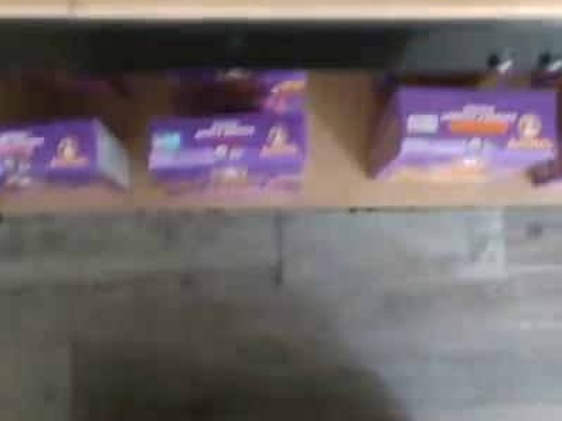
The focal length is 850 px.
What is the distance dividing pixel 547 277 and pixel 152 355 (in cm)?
48.2

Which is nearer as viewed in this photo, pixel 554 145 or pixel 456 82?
pixel 554 145

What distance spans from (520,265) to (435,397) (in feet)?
0.61

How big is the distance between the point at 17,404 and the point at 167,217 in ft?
0.91

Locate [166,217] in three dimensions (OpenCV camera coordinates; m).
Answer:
(-0.140, 0.009, 1.040)

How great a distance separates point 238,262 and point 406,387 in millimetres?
248

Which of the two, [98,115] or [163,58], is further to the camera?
[98,115]

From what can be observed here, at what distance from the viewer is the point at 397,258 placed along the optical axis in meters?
1.03

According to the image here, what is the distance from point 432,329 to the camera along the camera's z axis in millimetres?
1026

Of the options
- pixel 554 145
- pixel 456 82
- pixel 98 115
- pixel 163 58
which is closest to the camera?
pixel 163 58

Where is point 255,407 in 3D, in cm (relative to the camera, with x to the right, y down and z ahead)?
(-3.0, 23.1, 101.8)

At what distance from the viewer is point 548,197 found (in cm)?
97.9

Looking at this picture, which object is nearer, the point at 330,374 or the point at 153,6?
the point at 153,6

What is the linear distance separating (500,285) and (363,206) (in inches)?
8.03

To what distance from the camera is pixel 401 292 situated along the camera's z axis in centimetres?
103.0

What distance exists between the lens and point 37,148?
0.75 meters

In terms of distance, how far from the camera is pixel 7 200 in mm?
975

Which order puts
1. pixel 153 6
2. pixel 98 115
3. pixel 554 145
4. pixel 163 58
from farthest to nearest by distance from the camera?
pixel 98 115 > pixel 554 145 > pixel 163 58 > pixel 153 6

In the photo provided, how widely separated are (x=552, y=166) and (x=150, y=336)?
500mm

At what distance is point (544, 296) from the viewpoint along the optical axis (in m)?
1.03

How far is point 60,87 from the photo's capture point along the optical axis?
3.141 ft

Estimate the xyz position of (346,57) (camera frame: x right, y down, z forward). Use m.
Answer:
(0.026, -0.062, 0.343)

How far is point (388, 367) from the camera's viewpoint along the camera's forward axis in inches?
40.23
